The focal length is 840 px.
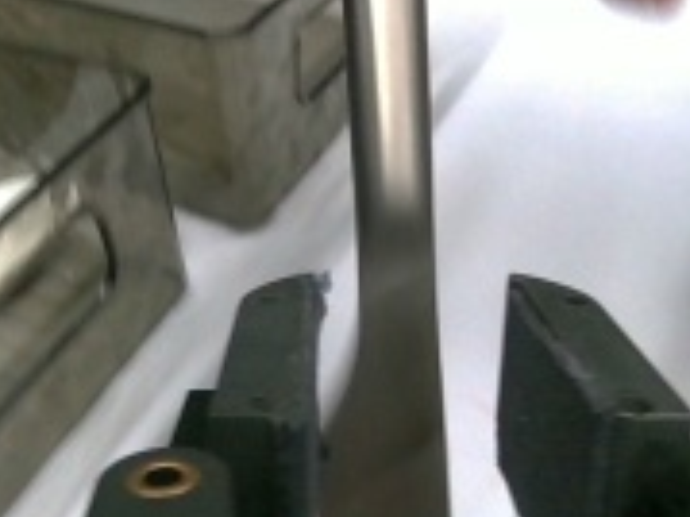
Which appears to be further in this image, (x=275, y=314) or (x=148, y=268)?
(x=148, y=268)

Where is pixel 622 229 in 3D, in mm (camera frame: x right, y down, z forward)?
(96, -10, 291)

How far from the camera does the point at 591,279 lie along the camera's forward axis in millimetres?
274

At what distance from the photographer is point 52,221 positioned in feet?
0.655

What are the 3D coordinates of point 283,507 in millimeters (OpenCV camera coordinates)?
(-5, 22, 72)

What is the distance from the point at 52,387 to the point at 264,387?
159mm

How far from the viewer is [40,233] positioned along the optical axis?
0.197m

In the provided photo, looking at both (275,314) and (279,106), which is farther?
(279,106)

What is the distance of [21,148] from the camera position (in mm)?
273

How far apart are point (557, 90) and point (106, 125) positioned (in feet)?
0.675

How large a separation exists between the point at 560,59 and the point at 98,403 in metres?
0.243

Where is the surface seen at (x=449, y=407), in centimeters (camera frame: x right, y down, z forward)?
(3.0, 4.3, 24.0)

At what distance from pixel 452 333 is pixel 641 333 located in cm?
5.8

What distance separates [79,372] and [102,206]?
4.7 cm

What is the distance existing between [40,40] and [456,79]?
169 mm

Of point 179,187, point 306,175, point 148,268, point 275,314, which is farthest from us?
point 306,175

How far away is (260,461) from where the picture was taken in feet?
0.235

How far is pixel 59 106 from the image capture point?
0.819ft

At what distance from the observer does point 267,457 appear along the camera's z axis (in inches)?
2.81

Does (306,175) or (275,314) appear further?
(306,175)

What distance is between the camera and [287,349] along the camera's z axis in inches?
3.32

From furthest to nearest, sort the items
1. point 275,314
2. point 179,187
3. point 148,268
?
point 179,187, point 148,268, point 275,314

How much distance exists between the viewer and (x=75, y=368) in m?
0.226
